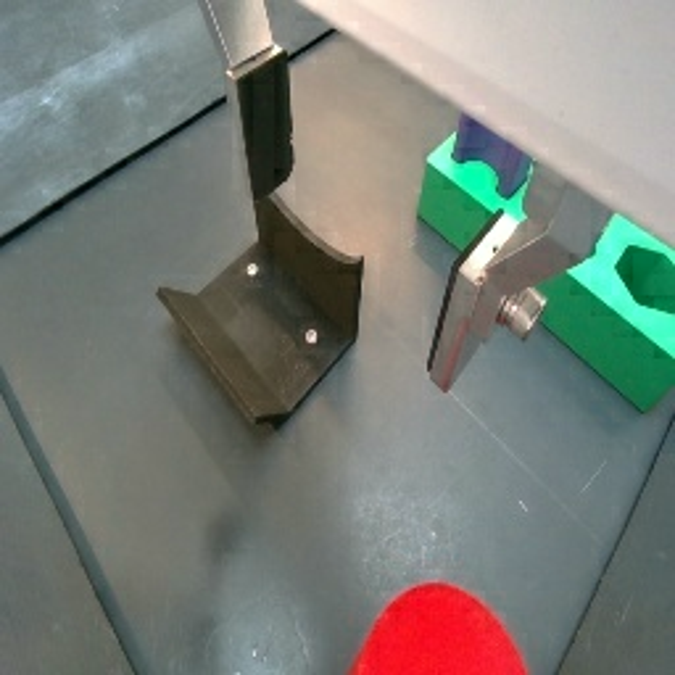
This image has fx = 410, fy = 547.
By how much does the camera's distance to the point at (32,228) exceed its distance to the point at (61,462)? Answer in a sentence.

The point at (32,228) is farther by 4.1 inches.

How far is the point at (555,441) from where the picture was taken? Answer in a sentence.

The depth is 12.1 inches.

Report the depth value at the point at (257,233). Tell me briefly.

Looks like 15.7 inches.

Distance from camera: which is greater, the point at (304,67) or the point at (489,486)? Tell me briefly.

Farther: the point at (304,67)

